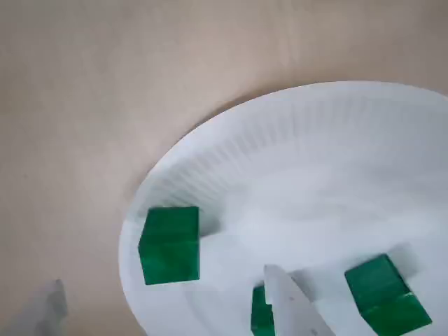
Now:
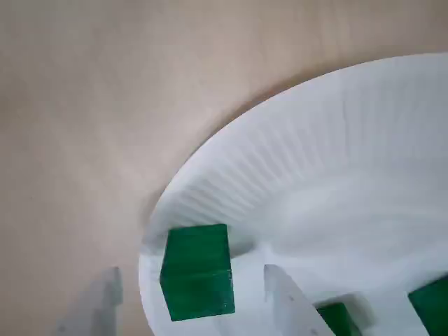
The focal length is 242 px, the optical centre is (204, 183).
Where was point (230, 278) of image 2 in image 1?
[198, 249]
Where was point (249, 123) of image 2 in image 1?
[219, 122]
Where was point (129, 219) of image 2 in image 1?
[115, 198]
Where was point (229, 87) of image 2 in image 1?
[206, 91]
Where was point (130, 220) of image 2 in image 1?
[116, 199]
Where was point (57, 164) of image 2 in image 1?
[53, 146]
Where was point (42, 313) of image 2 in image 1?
[28, 283]
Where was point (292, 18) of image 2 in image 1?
[257, 40]
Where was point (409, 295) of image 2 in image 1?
[346, 273]
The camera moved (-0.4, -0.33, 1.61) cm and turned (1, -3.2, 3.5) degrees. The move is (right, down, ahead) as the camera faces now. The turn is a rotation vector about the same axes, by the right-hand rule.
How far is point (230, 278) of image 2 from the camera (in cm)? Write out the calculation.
Match in image 1: (198, 249)
Lens distortion: small
Without the rotation = (198, 249) rotated by (-1, 3.2, -3.5) degrees = (216, 253)
Parallax in y = 253 - 278 = -25 px
Pixels from centre = 253 - 183 = 70 px
Depth = (focal length × move down - pixels from centre × move ahead) / parallax = (242 × (-0.33) - 70 × 1.61) / (-25) = (-79.86 - 112.7) / (-25) = -192.56 / (-25) = 7.7 cm
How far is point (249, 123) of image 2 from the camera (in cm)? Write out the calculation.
Match in image 1: (219, 122)
Lens distortion: small
Without the rotation = (219, 122) rotated by (-1, 3.2, -3.5) degrees = (229, 125)
Parallax in x = 229 - 249 = -20 px
Pixels from centre = 229 - 204 = 25 px
Depth = (focal length × move right - pixels from centre × move ahead) / parallax = (242 × (-0.4) - 25 × 1.61) / (-20) = (-96.8 - 40.25) / (-20) = -137.05 / (-20) = 6.9 cm
